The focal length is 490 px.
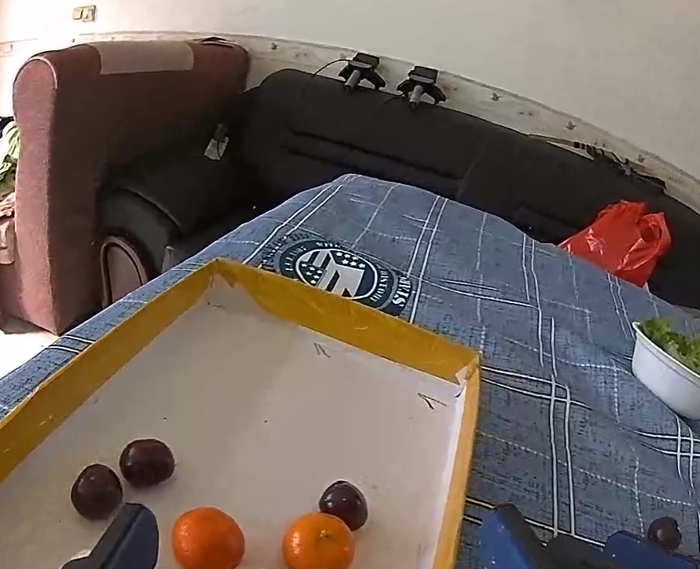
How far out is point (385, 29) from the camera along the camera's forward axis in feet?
5.43

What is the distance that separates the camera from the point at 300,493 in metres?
0.25

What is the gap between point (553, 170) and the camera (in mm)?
1495

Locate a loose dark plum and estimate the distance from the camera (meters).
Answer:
(665, 532), 0.261 meters

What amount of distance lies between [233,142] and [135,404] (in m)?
1.52

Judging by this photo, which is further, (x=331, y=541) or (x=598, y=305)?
(x=598, y=305)

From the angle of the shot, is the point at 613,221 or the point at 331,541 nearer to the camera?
the point at 331,541

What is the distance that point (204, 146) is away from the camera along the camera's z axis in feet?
5.24

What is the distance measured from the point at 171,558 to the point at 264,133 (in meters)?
1.59

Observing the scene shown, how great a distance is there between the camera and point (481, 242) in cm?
70.0

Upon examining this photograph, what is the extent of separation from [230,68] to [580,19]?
1295 millimetres

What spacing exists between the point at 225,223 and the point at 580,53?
138.1 cm

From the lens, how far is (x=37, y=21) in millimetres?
1978

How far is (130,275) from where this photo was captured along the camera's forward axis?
1349 millimetres

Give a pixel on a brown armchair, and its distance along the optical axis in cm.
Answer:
[117, 156], 129.8 cm

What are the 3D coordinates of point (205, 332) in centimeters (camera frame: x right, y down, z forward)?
(-10.8, 3.4, 35.2)

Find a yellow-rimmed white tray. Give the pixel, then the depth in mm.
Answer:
[347,312], 375 mm

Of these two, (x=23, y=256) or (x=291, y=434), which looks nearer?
(x=291, y=434)

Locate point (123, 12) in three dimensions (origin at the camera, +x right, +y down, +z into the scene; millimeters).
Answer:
(-1019, -1359, 1869)

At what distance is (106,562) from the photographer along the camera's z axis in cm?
7.6
